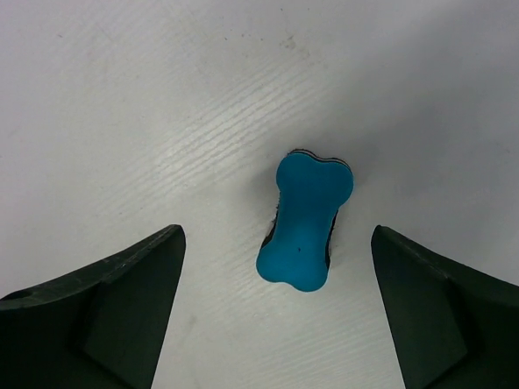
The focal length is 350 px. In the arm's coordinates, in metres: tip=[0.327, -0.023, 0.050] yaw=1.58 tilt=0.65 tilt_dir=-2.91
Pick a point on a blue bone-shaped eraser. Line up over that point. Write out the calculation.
Blue bone-shaped eraser: at (306, 225)
Spot straight below the gripper: (279, 210)
Error right in the picture ≈ 0.013 m
Error up in the picture ≈ -0.007 m
Picture right, in the arm's axes = (cos(yaw), sin(yaw)) = (cos(1.58), sin(1.58)) = (-0.009, 1.000)
Picture up, in the arm's axes = (-sin(yaw), cos(yaw)) = (-1.000, -0.009)
Move = error right × picture right + error up × picture up = 0.013 × (-0.009, 1.000) + (-0.007) × (-1.000, -0.009) = (0.007, 0.013) m
Target = tip + move = (0.327, -0.023) + (0.007, 0.013) = (0.334, -0.010) m
Distance to move = √(0.007² + 0.013²) = 0.015 m
Lined up already (within 0.02 m)? 0.015 < 0.02, so yes
